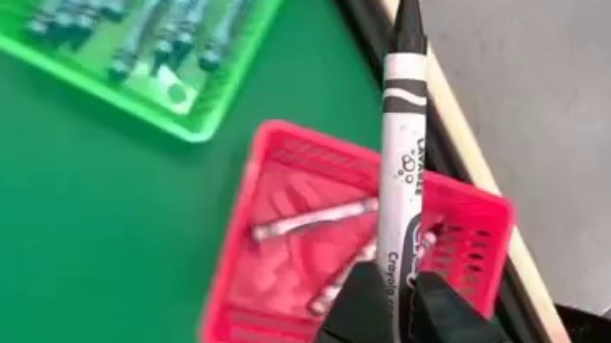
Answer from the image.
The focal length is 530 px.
what's the real distance the black crayon @ (401, 124) to the spot at (61, 54)
A rough figure will do. Spell it out. Answer: Nine inches
Is the separation between the spot at (80, 141) and the camera under 20 inches? Write 1 for yes and 0 for no. Answer: 1
I want to know how far the black crayon @ (401, 124) is from the camera. A rough figure will do. Spell it out. Answer: Four inches
Report the point-to-point distance between the spot at (87, 170) and the spot at (149, 10). A rough figure will do. Spell it out. Answer: Three inches
From the camera's point of view, is the spot at (149, 10) more than 5 inches away? Write 1 for yes and 0 for no. Answer: 1
What depth would a depth sensor at the camera report for the spot at (371, 146)? A rough figure will do. Spell it out. Answer: Thirteen inches
